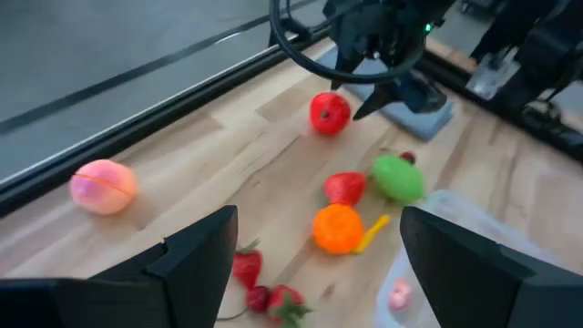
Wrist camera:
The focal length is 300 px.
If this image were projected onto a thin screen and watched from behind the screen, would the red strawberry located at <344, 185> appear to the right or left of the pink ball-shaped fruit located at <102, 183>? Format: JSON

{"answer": "left"}

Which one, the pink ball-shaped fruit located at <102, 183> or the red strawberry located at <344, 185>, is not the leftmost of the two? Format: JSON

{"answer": "the red strawberry"}

